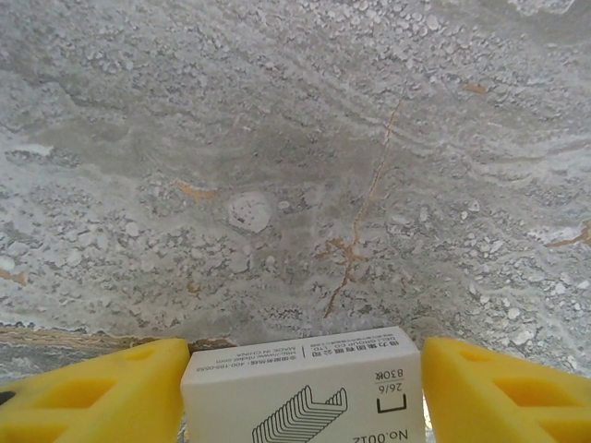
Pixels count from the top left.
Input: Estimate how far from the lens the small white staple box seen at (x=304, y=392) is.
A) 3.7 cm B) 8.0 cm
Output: B
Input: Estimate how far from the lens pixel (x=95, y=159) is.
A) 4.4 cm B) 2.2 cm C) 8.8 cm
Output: C
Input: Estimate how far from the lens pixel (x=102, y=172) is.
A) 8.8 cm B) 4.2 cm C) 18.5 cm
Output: A
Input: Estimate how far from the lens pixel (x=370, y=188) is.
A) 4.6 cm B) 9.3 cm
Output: B
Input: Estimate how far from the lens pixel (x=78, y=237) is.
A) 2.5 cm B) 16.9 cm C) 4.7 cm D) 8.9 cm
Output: D
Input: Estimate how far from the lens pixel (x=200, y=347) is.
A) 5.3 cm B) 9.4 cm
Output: B
